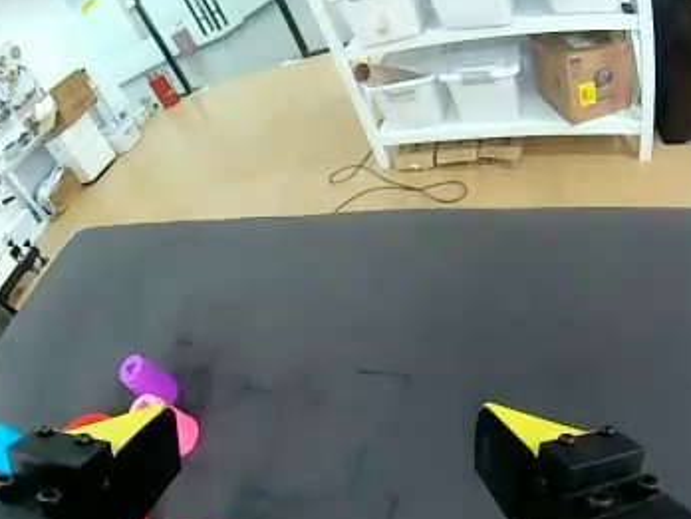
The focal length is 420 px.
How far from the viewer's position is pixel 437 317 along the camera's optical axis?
0.330 m

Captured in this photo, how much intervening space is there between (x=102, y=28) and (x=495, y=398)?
17.255ft

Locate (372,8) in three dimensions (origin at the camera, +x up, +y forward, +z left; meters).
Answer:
(0.830, 1.214, -0.090)

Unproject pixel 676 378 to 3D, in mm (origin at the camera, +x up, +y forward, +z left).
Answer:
(-81, 215, -229)

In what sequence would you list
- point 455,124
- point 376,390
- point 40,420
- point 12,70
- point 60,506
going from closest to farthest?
point 60,506, point 376,390, point 40,420, point 455,124, point 12,70

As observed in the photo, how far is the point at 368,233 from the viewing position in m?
0.429

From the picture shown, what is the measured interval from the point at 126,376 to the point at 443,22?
4.404 feet

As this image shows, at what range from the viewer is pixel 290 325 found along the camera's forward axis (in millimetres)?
383

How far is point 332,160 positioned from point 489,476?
78.93 inches

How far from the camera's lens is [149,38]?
380.2cm

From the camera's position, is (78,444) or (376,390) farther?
(376,390)

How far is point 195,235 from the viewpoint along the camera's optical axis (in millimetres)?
556

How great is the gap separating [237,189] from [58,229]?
2101 mm

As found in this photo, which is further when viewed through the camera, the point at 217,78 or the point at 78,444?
the point at 217,78

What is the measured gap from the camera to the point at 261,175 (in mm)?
2182

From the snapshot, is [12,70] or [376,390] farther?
[12,70]

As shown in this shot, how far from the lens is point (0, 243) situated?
245.4 cm

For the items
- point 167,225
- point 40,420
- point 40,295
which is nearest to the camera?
point 40,420

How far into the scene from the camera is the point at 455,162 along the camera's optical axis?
165.8 centimetres

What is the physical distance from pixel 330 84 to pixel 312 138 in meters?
0.730

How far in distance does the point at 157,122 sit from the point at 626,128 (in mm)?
4089

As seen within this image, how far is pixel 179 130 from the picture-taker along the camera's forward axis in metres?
3.343

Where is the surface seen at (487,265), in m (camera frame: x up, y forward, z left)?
(-0.005, 0.345, -0.121)
